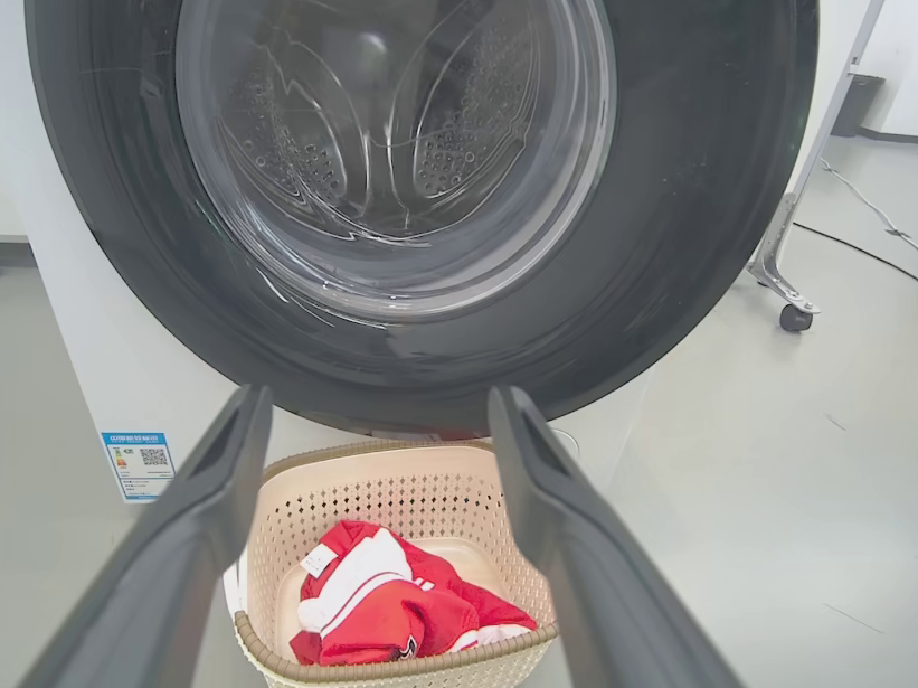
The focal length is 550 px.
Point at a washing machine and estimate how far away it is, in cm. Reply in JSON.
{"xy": [403, 143], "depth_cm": 47.7}
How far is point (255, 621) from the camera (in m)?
0.413
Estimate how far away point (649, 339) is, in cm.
36.8
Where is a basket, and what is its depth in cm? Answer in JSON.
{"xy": [413, 487], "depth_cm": 58.3}
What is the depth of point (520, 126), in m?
0.453
